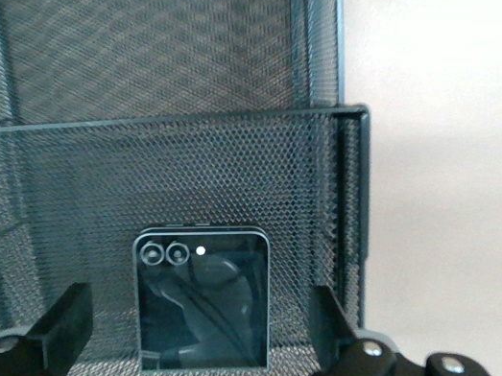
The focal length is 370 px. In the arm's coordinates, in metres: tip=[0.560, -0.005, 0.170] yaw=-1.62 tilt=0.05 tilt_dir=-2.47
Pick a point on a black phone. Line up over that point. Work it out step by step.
Black phone: pixel (202, 275)
Going straight down, the gripper lands at: (205, 265)
Gap right in the image ≈ -0.002 m
Gap up in the image ≈ -0.006 m
Image right, in the arm's axes = (cos(yaw), sin(yaw)) = (cos(-1.62), sin(-1.62)) = (-0.049, -0.999)
Image up, in the arm's axes = (-sin(yaw), cos(yaw)) = (0.999, -0.049)
Move = gap right × image right + gap up × image up = -0.002 × (-0.049, -0.999) + (-0.006) × (0.999, -0.049) = (-0.006, 0.002) m
New position = tip + move = (0.560, -0.005) + (-0.006, 0.002) = (0.554, -0.003) m
Distance to move = √((-0.006)² + 0.002²) = 0.006 m
Lined up before moving (within 0.02 m)? 0.006 < 0.02, so yes
